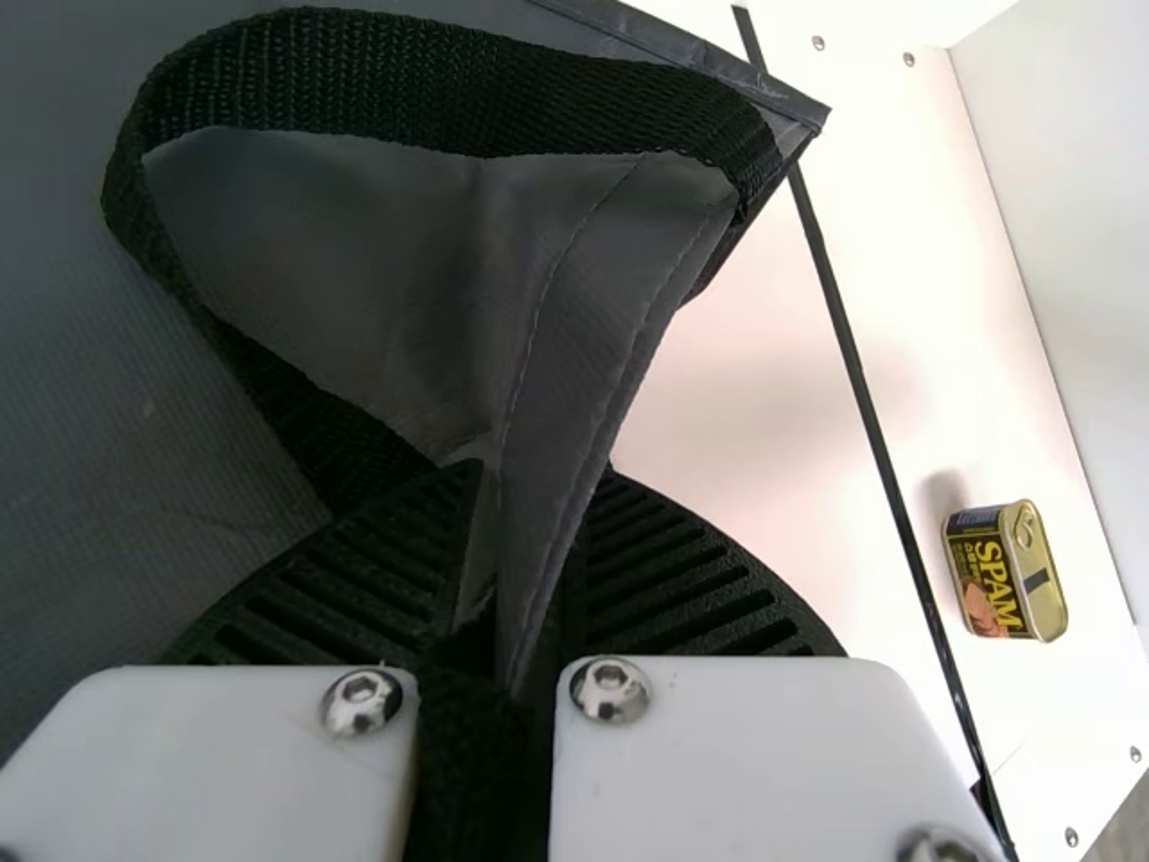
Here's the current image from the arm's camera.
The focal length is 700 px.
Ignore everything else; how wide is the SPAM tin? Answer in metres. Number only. 0.069
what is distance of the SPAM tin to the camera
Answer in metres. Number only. 0.486
